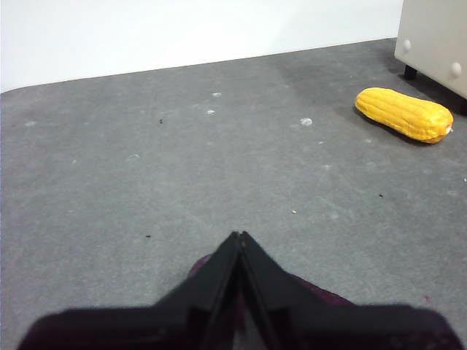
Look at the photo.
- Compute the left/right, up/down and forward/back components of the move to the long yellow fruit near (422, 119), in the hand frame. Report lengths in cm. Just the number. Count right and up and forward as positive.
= (19.7, 0.1, 25.4)
